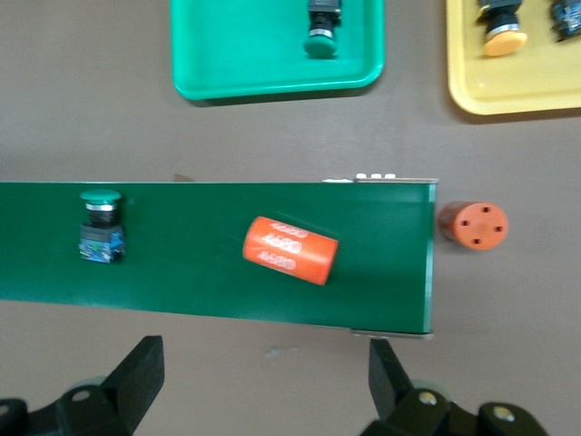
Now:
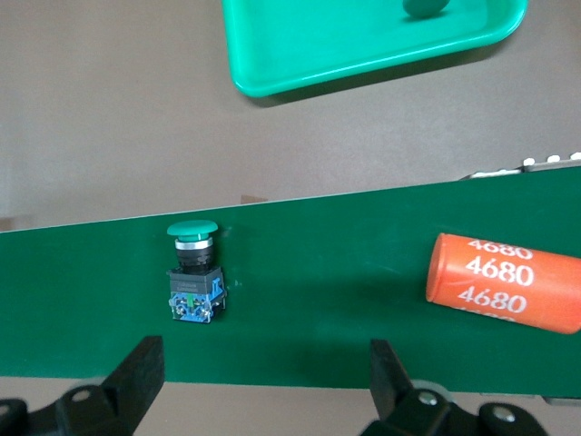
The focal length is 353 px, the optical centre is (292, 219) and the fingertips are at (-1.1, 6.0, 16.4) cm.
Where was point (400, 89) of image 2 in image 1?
[299, 108]
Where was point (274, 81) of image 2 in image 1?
[205, 89]
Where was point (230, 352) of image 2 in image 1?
[128, 286]
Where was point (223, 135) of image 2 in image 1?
[164, 124]
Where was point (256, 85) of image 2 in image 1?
[191, 90]
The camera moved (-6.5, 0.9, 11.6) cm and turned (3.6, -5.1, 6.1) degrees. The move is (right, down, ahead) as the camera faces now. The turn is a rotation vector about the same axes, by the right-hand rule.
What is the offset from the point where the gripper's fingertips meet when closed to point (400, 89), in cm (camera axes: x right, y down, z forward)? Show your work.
Same point in image 1: (299, 108)
Lens distortion: small
With the camera's turn undone = (299, 108) rotated by (-3.6, 5.1, -6.1) degrees = (320, 130)
Parallax in x = 320 - 400 = -80 px
Pixels from centre = 320 - 292 = 28 px
Depth = (focal length * move right - pixels from centre * move ahead) / parallax = (353 * (-6.5) - 28 * 11.6) / (-80) = (-2294.5 - 324.8) / (-80) = -2619.3 / (-80) = 32.7 cm
Right of the camera = (x - centre x) * depth / focal length = (400 - 292) * 32.7 / 353 = 10.0 cm
Down from the camera = (y - centre y) * depth / focal length = (89 - 219) * 32.7 / 353 = -12.0 cm
From the fingertips = (right, down, depth) - fingertips = (10.0, -12.0, 32.7) - (-1.1, 6.0, 16.4) = (11.1, -18.0, 16.3) cm
Between the fingers? no
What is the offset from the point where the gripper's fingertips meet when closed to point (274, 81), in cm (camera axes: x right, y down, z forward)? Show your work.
Same point in image 1: (205, 89)
Lens distortion: small
With the camera's turn undone = (205, 89) rotated by (-3.6, 5.1, -6.1) degrees = (227, 124)
Parallax in x = 227 - 274 = -47 px
Pixels from centre = 227 - 292 = -65 px
Depth = (focal length * move right - pixels from centre * move ahead) / parallax = (353 * (-6.5) - (-65) * 11.6) / (-47) = (-2294.5 - (-754)) / (-47) = -1540.5 / (-47) = 32.8 cm
Right of the camera = (x - centre x) * depth / focal length = (274 - 292) * 32.8 / 353 = -1.7 cm
Down from the camera = (y - centre y) * depth / focal length = (81 - 219) * 32.8 / 353 = -12.8 cm
From the fingertips = (right, down, depth) - fingertips = (-1.7, -12.8, 32.8) - (-1.1, 6.0, 16.4) = (-0.6, -18.8, 16.4) cm
Between the fingers? no
